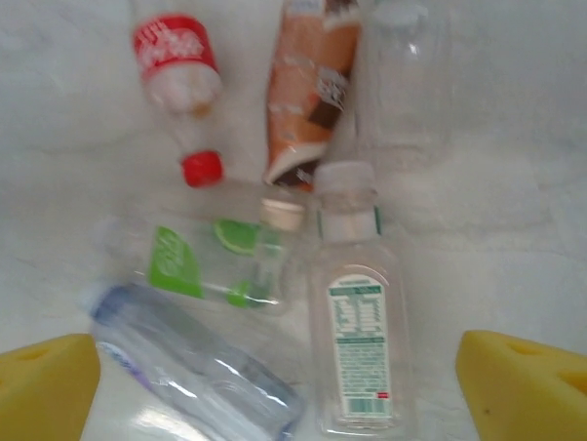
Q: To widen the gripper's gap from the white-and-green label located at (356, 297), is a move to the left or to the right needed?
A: left
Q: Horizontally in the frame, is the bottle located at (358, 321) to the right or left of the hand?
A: right
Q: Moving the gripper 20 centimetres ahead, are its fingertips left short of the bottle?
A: No.
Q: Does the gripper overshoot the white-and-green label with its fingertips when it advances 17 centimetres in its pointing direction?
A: Yes.
